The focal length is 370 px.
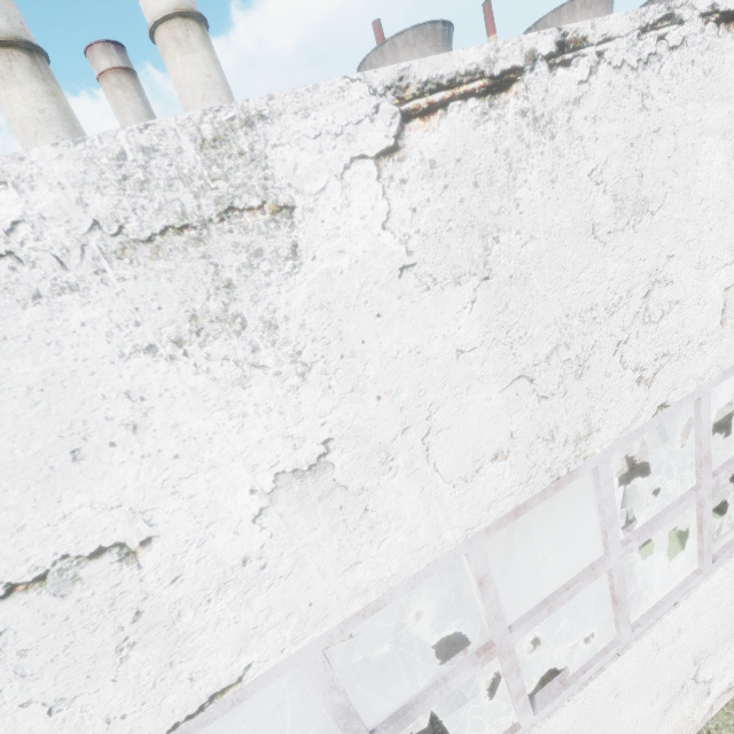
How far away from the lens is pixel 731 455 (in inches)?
153

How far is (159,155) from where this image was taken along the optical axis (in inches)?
58.4

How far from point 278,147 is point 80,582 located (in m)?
2.19

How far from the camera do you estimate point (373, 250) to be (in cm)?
189

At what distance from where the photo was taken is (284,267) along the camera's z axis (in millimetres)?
1750

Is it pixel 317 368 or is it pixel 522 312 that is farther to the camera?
pixel 522 312

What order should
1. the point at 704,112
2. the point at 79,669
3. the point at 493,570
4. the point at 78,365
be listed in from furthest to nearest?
the point at 493,570
the point at 704,112
the point at 79,669
the point at 78,365

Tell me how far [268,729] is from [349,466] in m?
7.43

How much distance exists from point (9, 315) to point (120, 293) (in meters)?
0.39

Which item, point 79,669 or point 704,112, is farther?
point 704,112

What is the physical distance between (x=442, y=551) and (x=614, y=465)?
8939 millimetres

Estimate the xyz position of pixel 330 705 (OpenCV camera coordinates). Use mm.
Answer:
(-245, 2294, 2484)

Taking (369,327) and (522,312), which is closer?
(369,327)

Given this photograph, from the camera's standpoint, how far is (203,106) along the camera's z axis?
17.1 metres

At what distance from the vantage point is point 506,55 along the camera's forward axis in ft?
6.34

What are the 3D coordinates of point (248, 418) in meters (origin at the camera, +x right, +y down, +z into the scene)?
(-0.59, 0.26, 1.84)

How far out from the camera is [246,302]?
172 cm

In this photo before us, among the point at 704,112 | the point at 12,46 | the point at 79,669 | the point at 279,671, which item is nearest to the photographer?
the point at 79,669

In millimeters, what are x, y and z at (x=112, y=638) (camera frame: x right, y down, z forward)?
(-1261, 1346, 1821)

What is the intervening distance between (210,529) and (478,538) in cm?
184

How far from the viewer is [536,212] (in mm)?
2207

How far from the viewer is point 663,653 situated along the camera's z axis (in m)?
4.04

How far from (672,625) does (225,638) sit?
4726 millimetres
